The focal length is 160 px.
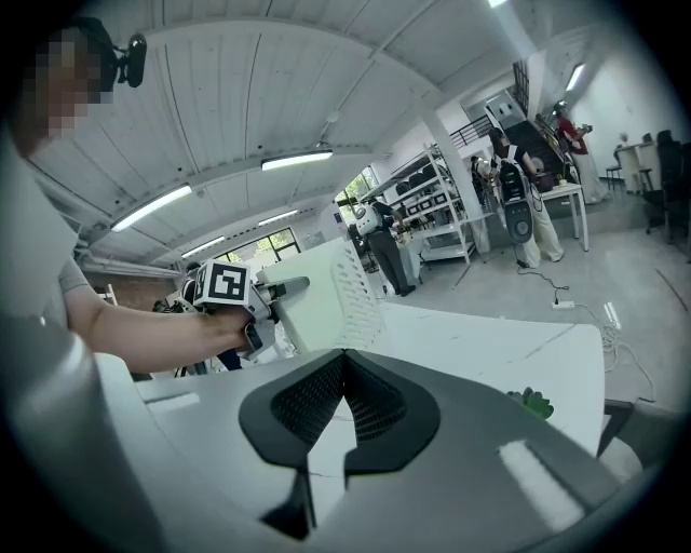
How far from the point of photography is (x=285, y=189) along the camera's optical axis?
3.696 meters

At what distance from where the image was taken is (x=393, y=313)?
23.09 inches

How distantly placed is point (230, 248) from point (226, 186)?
2.538 m

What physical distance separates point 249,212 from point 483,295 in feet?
15.902

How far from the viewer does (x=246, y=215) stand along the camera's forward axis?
3643mm

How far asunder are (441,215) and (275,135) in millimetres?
3749

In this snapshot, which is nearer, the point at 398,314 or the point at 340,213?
the point at 398,314

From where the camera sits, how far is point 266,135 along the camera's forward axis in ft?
5.740

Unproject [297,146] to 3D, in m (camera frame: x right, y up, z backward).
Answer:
(-0.809, 2.090, -2.303)

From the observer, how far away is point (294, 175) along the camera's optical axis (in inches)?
127.47

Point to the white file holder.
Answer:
(354, 284)

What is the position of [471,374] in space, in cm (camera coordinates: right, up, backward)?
(24.7, -20.4, -24.2)

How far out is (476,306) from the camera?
141.4cm

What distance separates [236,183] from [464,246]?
4058mm

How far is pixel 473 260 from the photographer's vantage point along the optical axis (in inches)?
91.26

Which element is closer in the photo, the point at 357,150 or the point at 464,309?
the point at 464,309

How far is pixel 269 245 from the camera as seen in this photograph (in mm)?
4768

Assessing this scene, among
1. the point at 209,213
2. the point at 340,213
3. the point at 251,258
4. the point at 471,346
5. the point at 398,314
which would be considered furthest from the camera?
the point at 340,213
